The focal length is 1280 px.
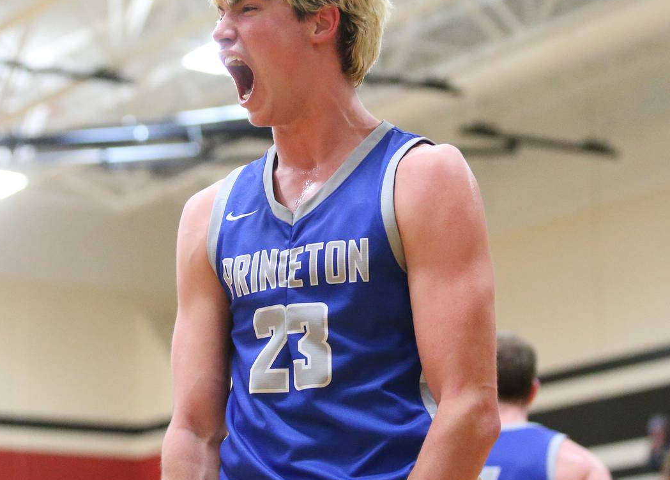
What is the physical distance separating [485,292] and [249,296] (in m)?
0.45

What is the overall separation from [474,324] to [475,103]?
1369cm

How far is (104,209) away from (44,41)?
4.28m

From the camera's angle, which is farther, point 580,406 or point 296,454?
point 580,406

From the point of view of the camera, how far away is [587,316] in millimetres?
15065

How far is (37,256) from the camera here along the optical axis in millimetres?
17928

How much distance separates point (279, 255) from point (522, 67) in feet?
33.3

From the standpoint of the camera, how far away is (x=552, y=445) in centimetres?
454

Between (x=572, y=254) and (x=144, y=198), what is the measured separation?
5.48 metres

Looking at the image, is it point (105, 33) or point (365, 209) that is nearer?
point (365, 209)

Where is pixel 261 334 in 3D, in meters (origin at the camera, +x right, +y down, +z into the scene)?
(-0.14, 0.17, 2.36)

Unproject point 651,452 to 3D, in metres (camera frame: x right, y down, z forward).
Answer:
(3.36, 2.26, 13.65)

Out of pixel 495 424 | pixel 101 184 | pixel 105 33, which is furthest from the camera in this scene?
pixel 101 184

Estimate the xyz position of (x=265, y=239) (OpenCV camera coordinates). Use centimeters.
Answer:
(-13, 0, 238)

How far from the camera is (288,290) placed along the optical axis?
2317mm

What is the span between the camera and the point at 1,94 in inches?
504

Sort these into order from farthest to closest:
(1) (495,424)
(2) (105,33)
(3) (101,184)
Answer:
(3) (101,184) > (2) (105,33) > (1) (495,424)

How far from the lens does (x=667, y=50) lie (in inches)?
561

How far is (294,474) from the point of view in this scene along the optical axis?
7.32 feet

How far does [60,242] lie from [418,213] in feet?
53.9

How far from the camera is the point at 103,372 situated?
727 inches

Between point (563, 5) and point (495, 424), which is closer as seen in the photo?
point (495, 424)

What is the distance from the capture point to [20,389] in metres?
17.6
